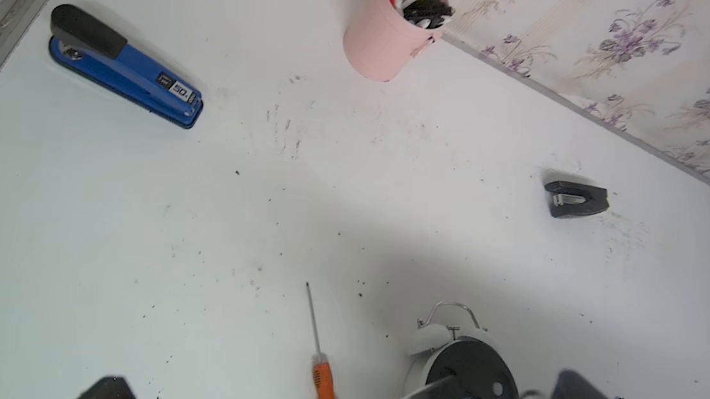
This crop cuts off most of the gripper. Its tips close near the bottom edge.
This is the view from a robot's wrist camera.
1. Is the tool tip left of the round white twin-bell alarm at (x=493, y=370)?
Yep
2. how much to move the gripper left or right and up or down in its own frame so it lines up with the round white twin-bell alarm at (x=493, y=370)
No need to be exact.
Right 0.16m, then down 0.31m
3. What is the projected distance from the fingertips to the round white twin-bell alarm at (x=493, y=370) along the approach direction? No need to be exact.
Roughly 0.24m
